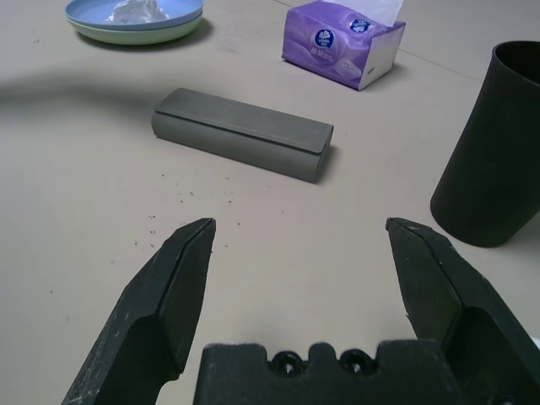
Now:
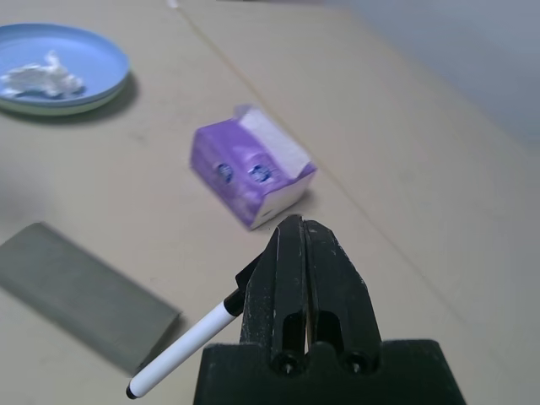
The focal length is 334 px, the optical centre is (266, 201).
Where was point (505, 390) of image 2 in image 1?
out of view
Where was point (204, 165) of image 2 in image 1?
[299, 47]
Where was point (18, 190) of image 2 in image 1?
[149, 86]
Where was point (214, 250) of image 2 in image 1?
[333, 105]
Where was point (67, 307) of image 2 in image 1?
[233, 130]
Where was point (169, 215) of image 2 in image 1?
[281, 89]
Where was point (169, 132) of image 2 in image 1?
[252, 44]
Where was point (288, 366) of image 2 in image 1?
on the gripper
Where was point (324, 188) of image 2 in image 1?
[409, 62]
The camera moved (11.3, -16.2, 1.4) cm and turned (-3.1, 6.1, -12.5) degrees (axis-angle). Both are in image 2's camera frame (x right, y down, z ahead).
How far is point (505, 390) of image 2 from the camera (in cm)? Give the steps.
In image 1: out of view, so can't triangulate
Depth ≈ 34.7 cm
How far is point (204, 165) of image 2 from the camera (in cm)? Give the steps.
In image 1: (299, 47)
Lens distortion: small
Corrected for the turn = (299, 47) rotated by (3.1, -6.1, 12.5) degrees = (299, 34)
Shift in y = 34 - 165 = -131 px
Pixels from centre = 34 - 201 = -167 px
Depth = (focal length * move down - pixels from centre * move ahead) / shift = (334 * (-16.2) - (-167) * 1.4) / (-131) = (-5410.8 - (-233.8)) / (-131) = -5177 / (-131) = 39.5 cm
